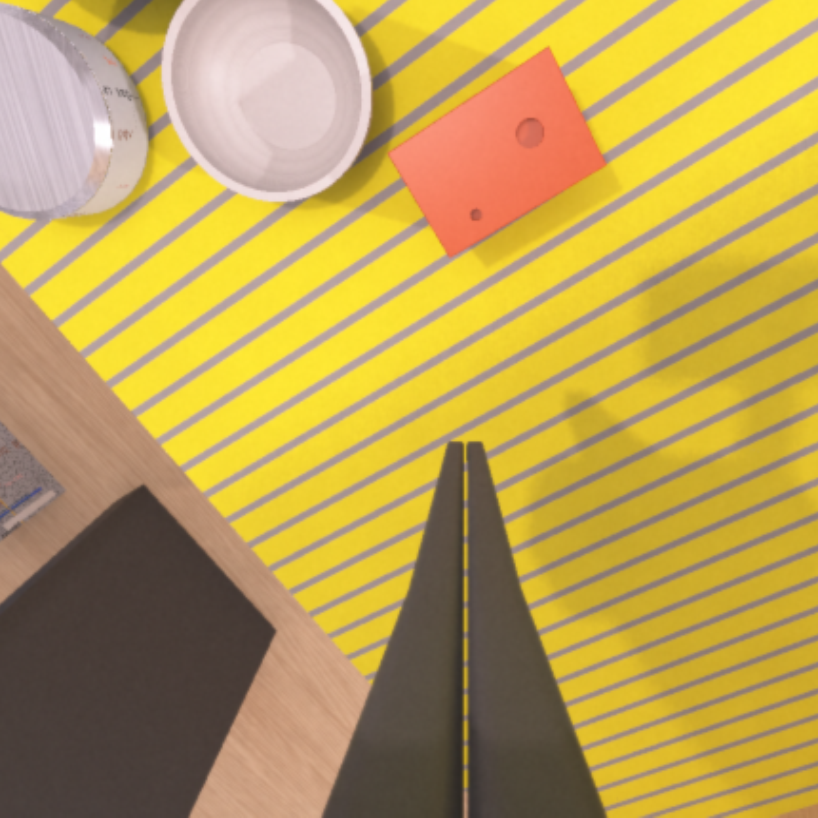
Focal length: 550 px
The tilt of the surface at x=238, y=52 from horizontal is 33°.
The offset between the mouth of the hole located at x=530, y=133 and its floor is 0.004 metres.
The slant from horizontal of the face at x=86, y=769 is 90°.
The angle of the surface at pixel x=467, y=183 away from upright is 90°.
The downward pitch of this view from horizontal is 63°.
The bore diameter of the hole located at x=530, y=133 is 0.010 metres.
